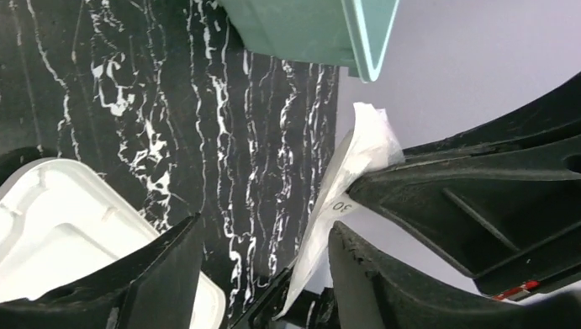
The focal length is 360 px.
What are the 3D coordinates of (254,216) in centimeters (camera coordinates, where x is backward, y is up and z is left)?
(-49.3, -7.1, 5.0)

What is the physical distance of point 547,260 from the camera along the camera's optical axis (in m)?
0.155

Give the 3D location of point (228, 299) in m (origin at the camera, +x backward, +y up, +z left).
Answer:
(-0.463, -0.175, 0.081)

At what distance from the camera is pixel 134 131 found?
0.283 metres

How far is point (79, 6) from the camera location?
0.747ft

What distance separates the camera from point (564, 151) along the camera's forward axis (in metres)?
0.140

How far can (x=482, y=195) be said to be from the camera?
0.152 m

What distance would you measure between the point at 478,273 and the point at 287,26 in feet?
0.839

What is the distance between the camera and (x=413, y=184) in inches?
5.59

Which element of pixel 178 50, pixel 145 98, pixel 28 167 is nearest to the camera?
pixel 28 167

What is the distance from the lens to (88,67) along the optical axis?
239 mm

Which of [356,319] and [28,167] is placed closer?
[356,319]

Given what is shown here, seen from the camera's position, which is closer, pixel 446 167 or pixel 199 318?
pixel 446 167

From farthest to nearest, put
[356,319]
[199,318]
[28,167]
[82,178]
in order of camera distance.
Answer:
[199,318] > [82,178] > [28,167] > [356,319]

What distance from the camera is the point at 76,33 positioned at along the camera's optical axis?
0.228 metres

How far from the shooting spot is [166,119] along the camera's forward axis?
0.313 m

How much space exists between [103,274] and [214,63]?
312mm

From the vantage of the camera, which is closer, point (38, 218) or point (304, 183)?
point (38, 218)

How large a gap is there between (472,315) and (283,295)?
1.947 ft

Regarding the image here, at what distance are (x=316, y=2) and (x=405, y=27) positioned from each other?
45.5 cm

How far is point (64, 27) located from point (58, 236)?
135mm

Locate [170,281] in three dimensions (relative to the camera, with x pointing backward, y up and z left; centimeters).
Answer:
(-9.8, -3.3, 3.4)

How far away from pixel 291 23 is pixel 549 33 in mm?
505
